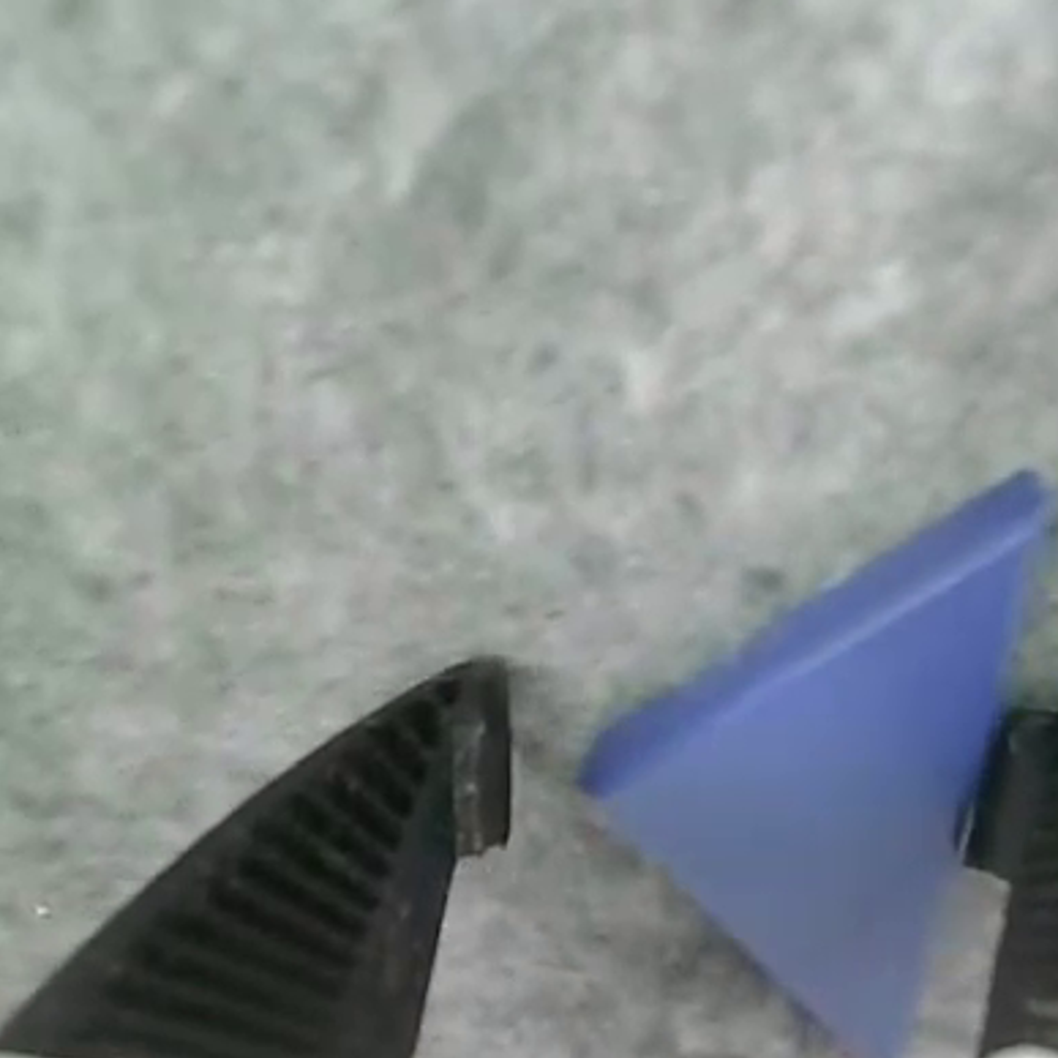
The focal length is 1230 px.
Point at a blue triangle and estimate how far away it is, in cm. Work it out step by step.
Pixel: (794, 786)
Edges: (679, 692), (978, 778)
Size in pixels = √((978 - 679)² + (778 - 692)²) = 311 px
Physical size ≈ 3.0 cm
Distance from the camera = focal length × physical size / size in pixels = 1230 × 3.0 / 311 = 11.9 cm
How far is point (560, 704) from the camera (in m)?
0.13
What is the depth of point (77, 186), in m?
0.11
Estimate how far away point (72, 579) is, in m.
0.12
